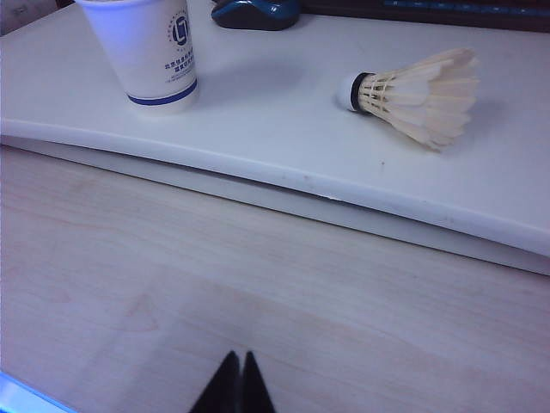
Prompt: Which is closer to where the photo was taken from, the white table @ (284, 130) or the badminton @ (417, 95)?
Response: The badminton.

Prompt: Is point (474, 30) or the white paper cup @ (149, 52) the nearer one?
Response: The white paper cup @ (149, 52).

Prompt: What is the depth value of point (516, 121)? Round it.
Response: 10 in.

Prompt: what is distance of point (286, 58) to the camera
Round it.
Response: 14 in.

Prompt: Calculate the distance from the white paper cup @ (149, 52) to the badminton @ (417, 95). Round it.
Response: 7 in.

